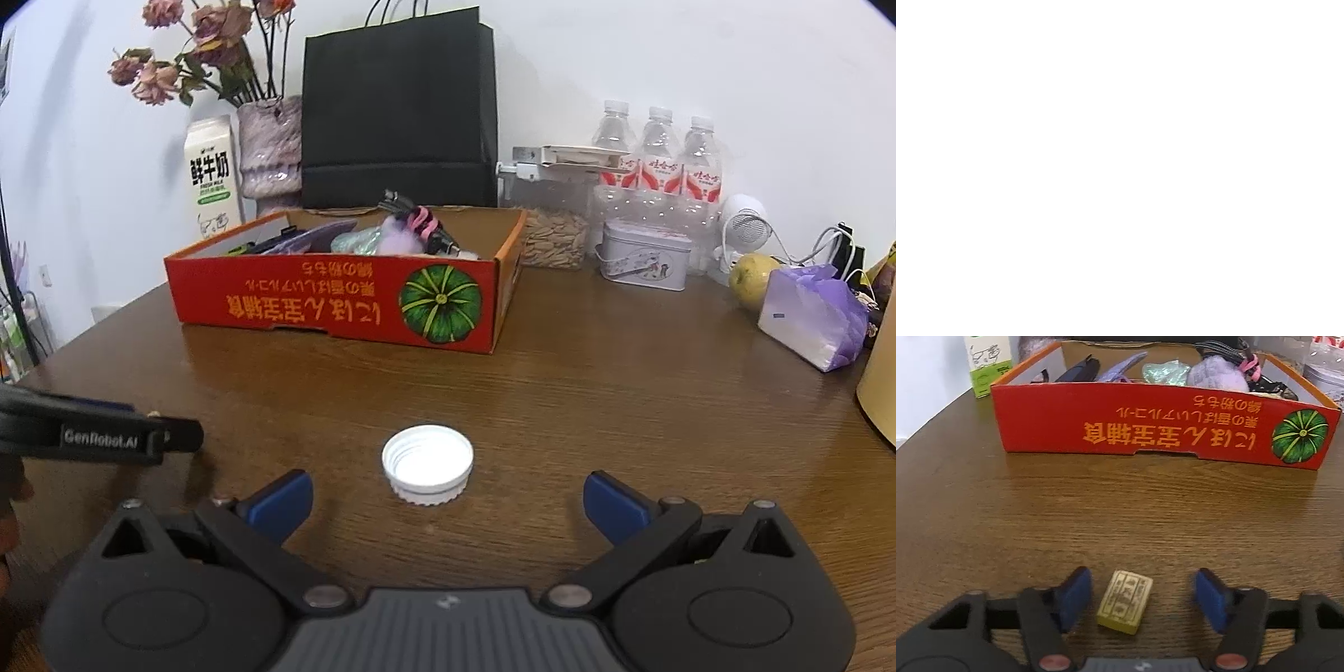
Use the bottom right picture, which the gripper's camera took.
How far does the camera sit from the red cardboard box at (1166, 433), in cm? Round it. around 26 centimetres
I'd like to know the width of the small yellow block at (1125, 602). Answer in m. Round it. around 0.02 metres
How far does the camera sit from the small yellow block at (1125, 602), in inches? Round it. around 6 inches
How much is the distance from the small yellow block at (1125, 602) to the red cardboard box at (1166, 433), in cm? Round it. around 16 centimetres
